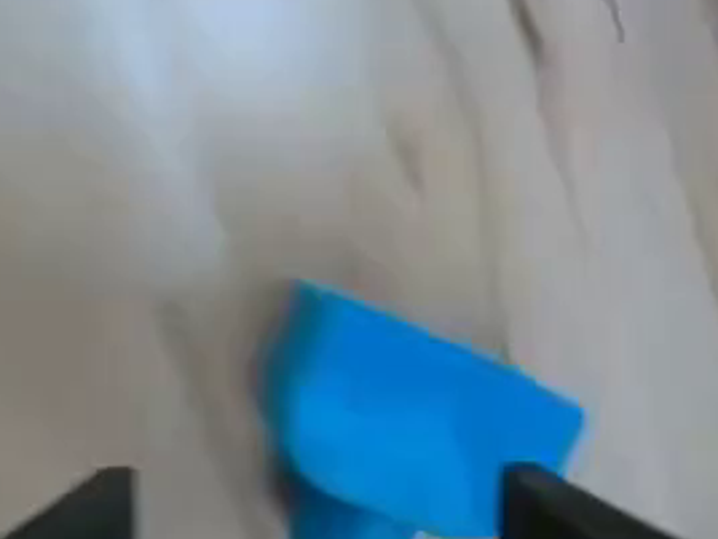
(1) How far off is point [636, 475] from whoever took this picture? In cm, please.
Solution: 23.0 centimetres.
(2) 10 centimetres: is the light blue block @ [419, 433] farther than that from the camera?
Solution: Yes.
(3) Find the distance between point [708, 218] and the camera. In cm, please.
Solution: 22.5 centimetres.
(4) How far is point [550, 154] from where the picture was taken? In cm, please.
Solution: 21.1 centimetres.
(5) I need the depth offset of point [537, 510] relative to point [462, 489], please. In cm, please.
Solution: -9.7 centimetres.
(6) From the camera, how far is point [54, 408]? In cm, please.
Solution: 18.6 centimetres.
